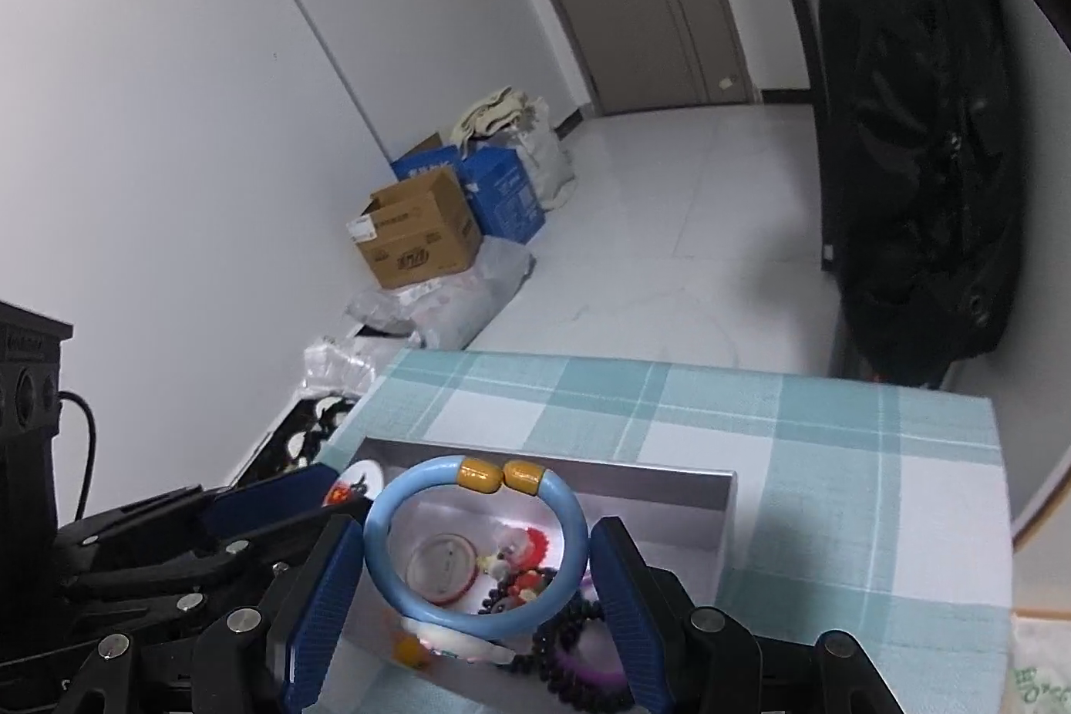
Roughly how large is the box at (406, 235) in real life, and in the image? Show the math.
Actual span ≈ 29.1 cm
Opposite edges: (361, 253), (471, 211)
Span in pixels = √((471 - 361)² + (253 - 211)²) = 118 px
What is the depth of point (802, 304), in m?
0.78
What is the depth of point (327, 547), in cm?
9.8
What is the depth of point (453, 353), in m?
0.37
